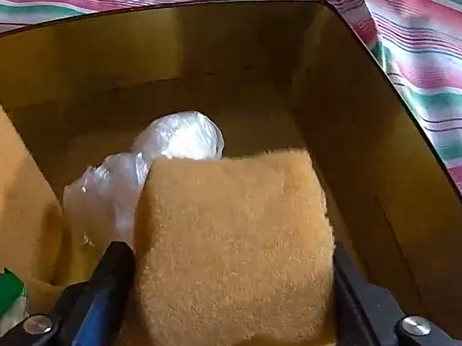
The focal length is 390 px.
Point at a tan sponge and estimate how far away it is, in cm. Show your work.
Pixel: (232, 290)
Edge pixels: (136, 269), (332, 269)
Apparent size = 332 - 136 = 196 px
True size ≈ 5.1 cm
Distance from the camera = focal length * true size / apparent size = 390 * 5.1 / 196 = 10.1 cm
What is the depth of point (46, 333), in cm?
6.9
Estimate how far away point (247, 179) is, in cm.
11.6
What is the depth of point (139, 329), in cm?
9.1
